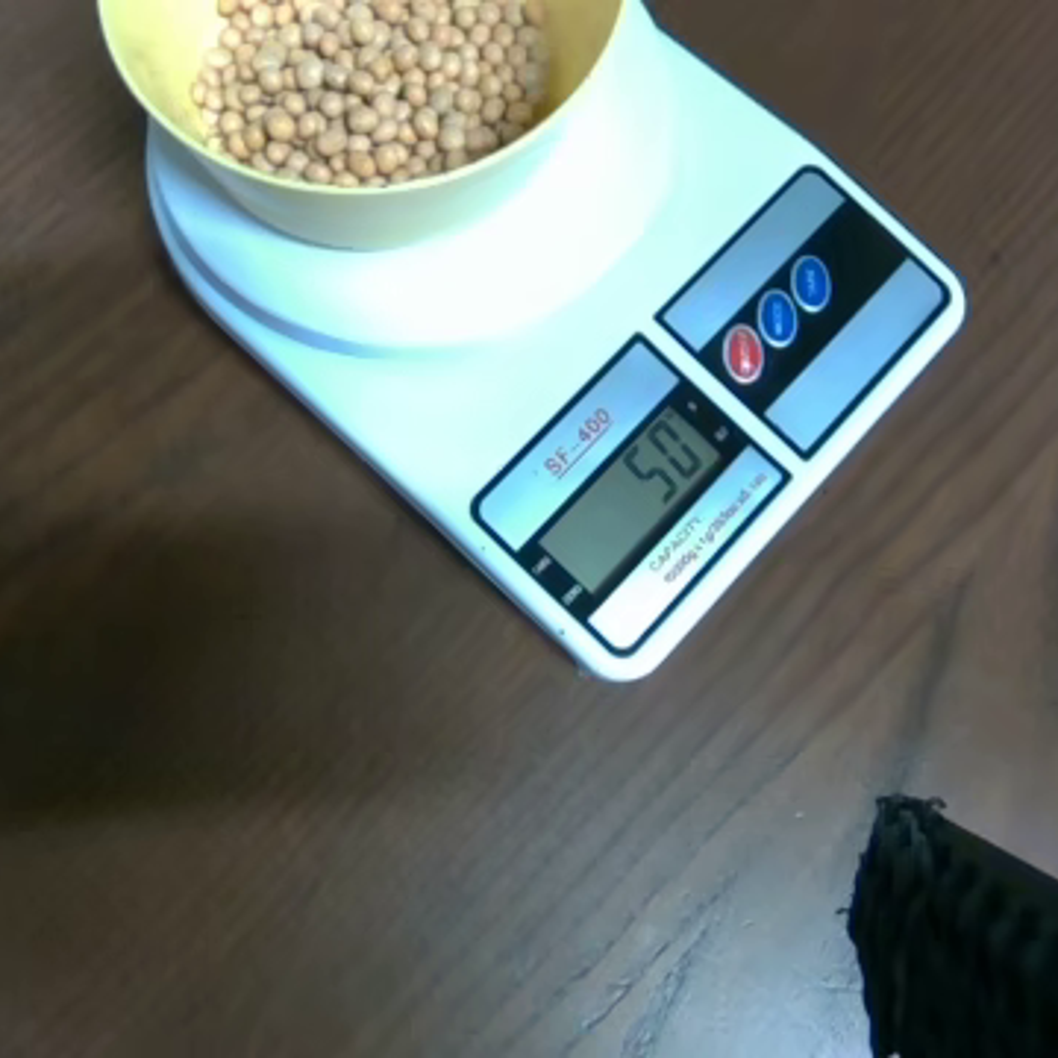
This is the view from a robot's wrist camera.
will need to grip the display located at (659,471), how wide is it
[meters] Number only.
0.02
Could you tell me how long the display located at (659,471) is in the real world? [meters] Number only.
0.05
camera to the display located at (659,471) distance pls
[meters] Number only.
0.25
